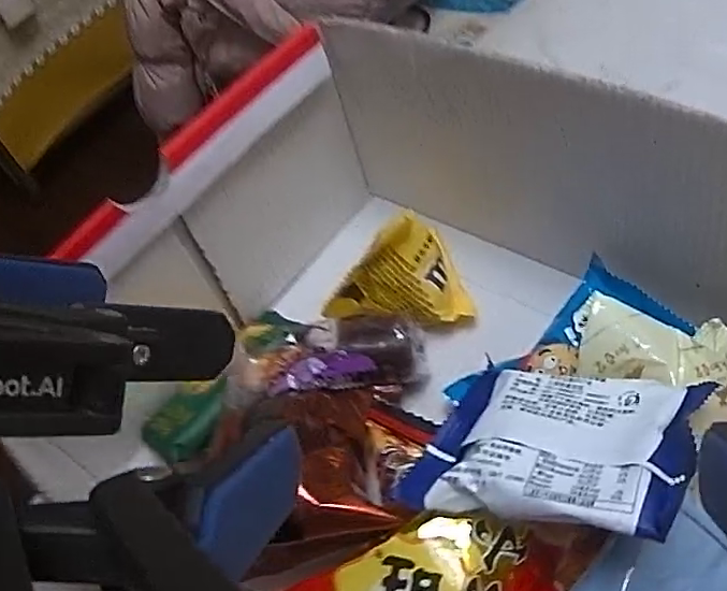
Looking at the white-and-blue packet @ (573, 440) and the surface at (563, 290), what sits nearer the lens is the white-and-blue packet @ (573, 440).
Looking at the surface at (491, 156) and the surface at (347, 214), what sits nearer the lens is the surface at (491, 156).
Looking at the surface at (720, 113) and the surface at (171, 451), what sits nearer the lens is the surface at (171, 451).
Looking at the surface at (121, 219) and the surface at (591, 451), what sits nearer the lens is the surface at (591, 451).
